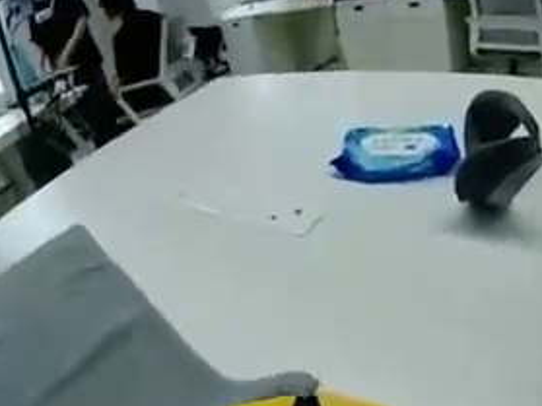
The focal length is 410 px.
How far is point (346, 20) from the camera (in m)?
2.661
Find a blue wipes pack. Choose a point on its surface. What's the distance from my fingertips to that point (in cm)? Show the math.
Where the fingertips would meet: at (328, 379), depth ≈ 12.8 cm
Blue wipes pack: at (416, 152), depth ≈ 54.7 cm
Ahead = object depth - fingertip depth = 54.7 - 12.8 = 41.9 cm
Right of the fingertips ≈ 15.7 cm
Down from the fingertips ≈ -13.8 cm
Straight-line distance = sqrt(ahead^2 + right^2 + down^2) = sqrt(41.9^2 + 15.7^2 + (-13.8)^2) = 46.8 cm
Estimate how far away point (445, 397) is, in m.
0.279
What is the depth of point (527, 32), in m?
2.009
